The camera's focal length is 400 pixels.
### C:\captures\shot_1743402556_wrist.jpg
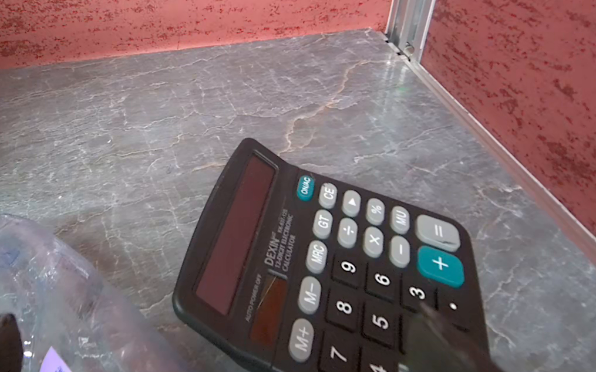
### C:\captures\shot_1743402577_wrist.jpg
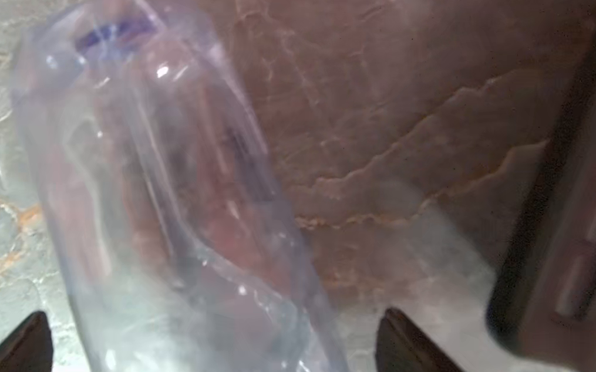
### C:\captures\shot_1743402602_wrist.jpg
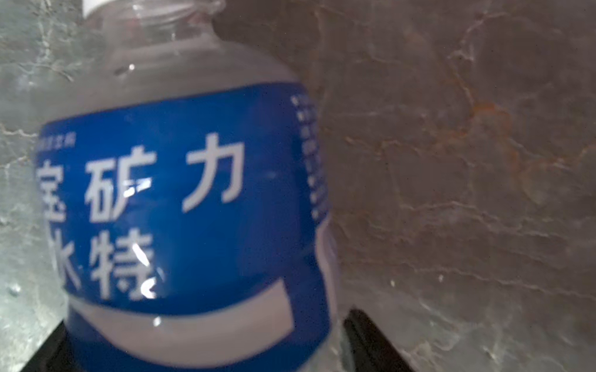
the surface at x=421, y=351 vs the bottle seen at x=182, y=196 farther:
The surface at x=421, y=351.
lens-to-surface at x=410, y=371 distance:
3.4 in.
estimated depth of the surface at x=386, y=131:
5.8 in.
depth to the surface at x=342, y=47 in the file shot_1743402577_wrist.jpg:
4.8 in.
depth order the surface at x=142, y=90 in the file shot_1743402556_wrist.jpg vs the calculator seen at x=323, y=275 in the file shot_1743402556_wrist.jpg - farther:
The surface at x=142, y=90 in the file shot_1743402556_wrist.jpg.
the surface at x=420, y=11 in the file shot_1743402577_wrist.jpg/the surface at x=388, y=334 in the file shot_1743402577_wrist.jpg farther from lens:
The surface at x=420, y=11 in the file shot_1743402577_wrist.jpg.
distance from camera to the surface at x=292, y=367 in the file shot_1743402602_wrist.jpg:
3.0 in.
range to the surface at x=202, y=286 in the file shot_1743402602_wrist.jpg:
2.5 in.
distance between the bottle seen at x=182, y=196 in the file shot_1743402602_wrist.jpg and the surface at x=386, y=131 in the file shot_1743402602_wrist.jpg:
4.0 in.
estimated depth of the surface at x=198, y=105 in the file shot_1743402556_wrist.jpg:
13.7 in.
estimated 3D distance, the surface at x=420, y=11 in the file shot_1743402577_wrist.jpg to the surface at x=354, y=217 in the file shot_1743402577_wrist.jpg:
2.4 in.
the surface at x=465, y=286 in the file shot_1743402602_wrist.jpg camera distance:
6.5 in.
